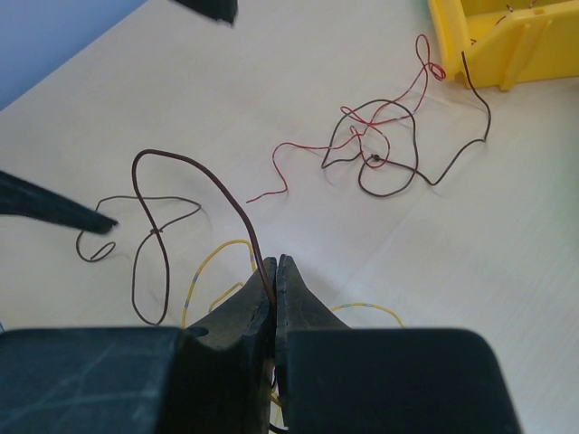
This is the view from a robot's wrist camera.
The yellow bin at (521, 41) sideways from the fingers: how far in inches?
Laterally, the yellow bin lies away from the gripper tips by 7.3 inches to the right.

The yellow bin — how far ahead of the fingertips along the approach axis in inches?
Only counting the approach direction, the yellow bin is forward of the fingertip plane by 7.9 inches.

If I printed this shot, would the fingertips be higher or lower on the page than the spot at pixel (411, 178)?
In the shot, the fingertips appear lower than the spot at pixel (411, 178).

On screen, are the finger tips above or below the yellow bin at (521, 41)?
In the frame, the finger tips are below the yellow bin at (521, 41).

